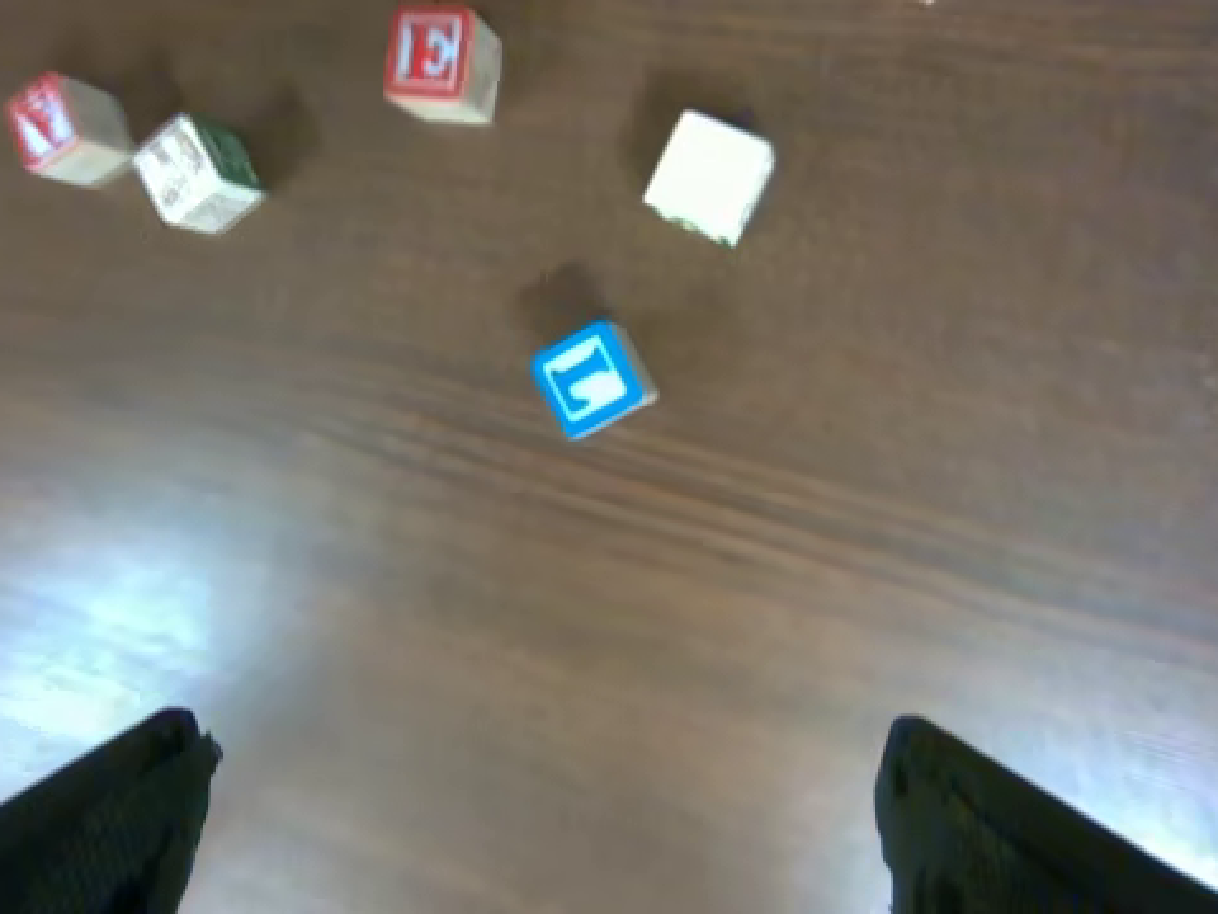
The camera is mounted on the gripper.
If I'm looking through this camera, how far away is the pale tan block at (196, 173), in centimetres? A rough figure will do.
It's 31 centimetres away.
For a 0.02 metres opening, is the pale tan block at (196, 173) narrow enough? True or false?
False
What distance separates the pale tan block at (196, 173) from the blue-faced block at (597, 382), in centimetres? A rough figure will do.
That's roughly 18 centimetres.
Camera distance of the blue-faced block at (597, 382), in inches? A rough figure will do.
I'd estimate 11 inches.
